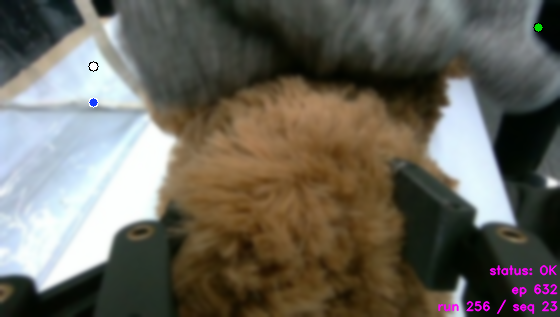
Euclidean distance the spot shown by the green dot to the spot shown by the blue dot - 19 inches.
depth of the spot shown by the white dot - 14 inches.
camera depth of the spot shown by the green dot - 11 inches.
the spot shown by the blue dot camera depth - 12 inches.
